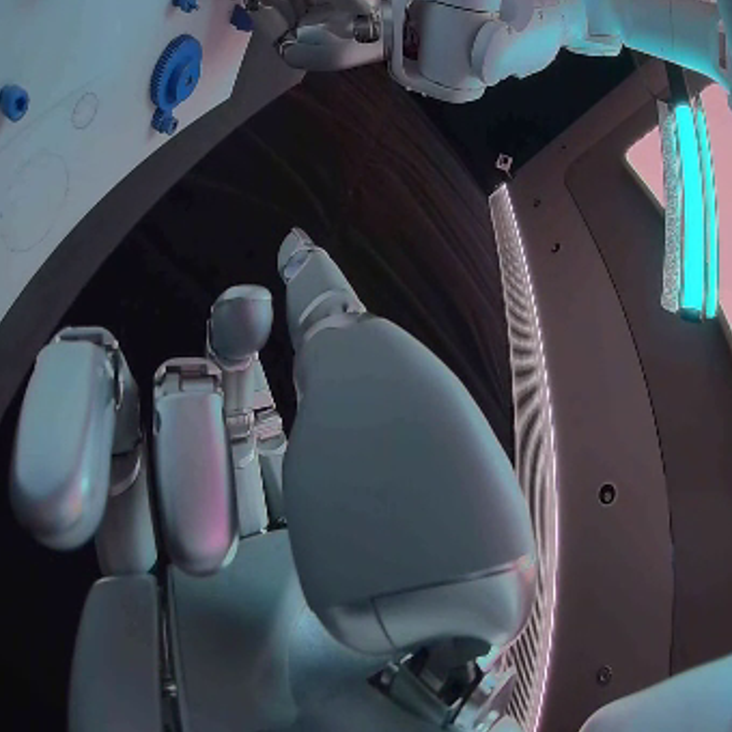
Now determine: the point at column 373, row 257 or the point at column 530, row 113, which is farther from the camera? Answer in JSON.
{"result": "point at column 530, row 113"}
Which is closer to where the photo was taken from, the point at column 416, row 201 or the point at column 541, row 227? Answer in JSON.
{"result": "point at column 416, row 201"}
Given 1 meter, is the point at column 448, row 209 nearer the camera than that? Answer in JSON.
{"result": false}
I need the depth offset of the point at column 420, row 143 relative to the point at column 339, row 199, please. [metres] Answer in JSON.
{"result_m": 0.95}
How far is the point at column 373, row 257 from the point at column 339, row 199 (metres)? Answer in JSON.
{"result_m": 0.23}
